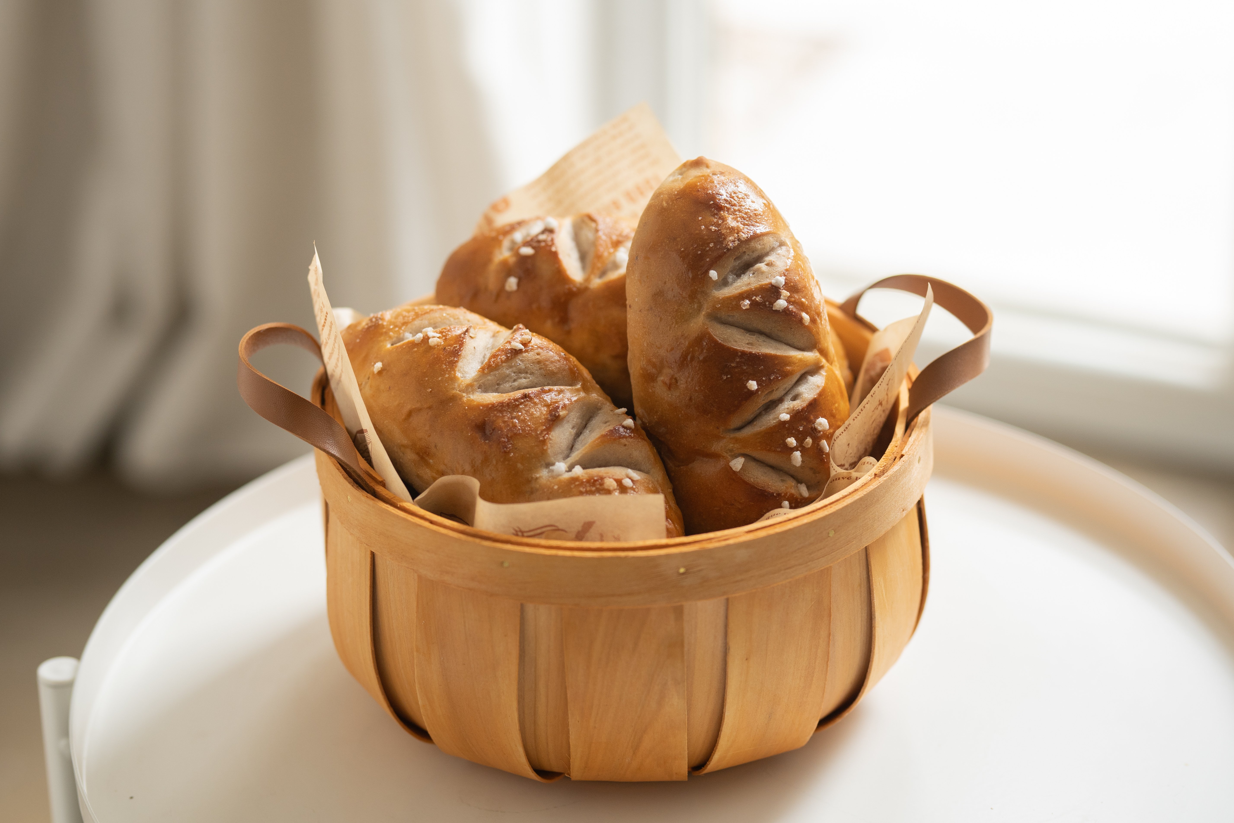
| the woven wood basket at (x=629, y=621) ↔ the basket rim at (x=637, y=557) distance | 25 millimetres |
| the bread loaf at (x=729, y=351) - width | 77 millimetres |
| the bread loaf at (x=729, y=351) max extent | 138 millimetres |
